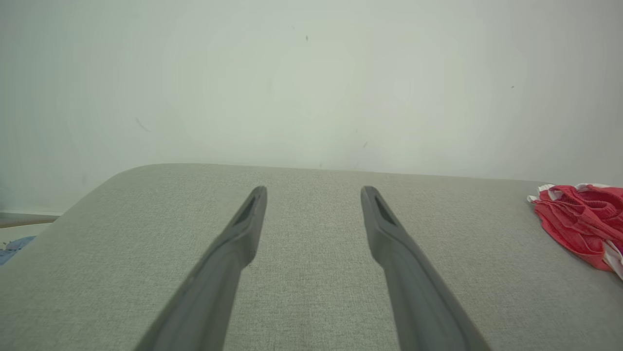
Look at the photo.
Straight-line distance, the surface at [427, 121] to the surface at [172, 144]: 65.4 cm.
Of the surface at [427, 121] and the surface at [422, 268], the one in front from the camera's view is the surface at [422, 268].
When the surface at [439, 131] and the surface at [483, 284] are compared by camera distance, the farther is the surface at [439, 131].
